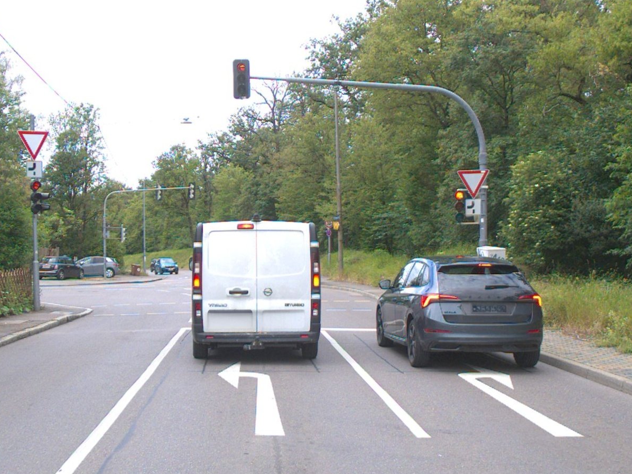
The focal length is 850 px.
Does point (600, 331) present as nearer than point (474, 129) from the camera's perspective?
Yes

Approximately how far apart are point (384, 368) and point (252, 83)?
12.8m

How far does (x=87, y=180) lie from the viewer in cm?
7166

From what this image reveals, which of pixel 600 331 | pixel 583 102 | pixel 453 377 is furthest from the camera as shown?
pixel 583 102

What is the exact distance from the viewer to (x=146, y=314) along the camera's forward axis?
21.9m

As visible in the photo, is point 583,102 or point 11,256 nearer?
point 11,256

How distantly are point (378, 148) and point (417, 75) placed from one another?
10.8 m

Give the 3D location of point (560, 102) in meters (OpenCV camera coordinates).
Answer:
(8.63, -4.53, 30.88)

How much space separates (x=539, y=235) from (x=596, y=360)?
15.5 metres

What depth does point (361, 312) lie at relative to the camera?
74.1 feet

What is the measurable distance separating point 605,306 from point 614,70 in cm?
1403

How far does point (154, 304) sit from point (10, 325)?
9145 millimetres

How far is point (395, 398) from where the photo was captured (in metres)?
9.11

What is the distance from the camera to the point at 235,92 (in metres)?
22.7

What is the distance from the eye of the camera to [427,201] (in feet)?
132

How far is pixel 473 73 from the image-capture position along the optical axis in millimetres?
30758

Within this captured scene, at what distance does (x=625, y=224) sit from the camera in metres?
23.2

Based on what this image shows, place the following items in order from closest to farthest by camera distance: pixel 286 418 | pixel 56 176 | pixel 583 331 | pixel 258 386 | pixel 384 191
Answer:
pixel 286 418
pixel 258 386
pixel 583 331
pixel 384 191
pixel 56 176

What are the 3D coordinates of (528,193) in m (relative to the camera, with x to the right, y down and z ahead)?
(6.47, -1.25, 26.59)

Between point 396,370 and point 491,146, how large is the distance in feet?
66.5

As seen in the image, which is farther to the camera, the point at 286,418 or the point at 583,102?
the point at 583,102

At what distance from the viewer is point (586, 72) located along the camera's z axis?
28656mm

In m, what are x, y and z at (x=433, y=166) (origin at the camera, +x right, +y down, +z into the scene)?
(5.40, -3.08, 39.92)
